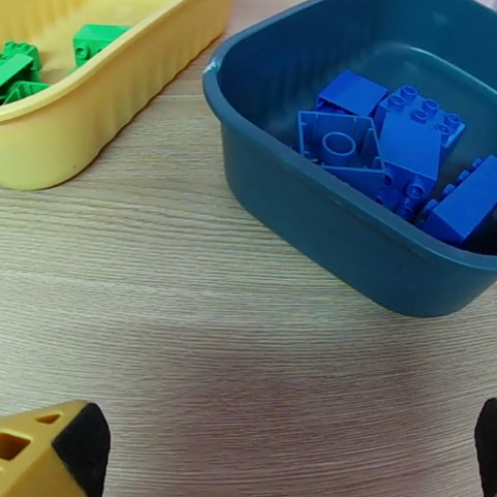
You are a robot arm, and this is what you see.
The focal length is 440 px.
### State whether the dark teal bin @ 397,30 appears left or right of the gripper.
right

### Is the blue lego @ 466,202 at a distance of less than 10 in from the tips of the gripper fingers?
yes

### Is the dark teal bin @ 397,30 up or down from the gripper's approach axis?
up

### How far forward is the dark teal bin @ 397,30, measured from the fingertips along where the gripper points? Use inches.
11.4 in

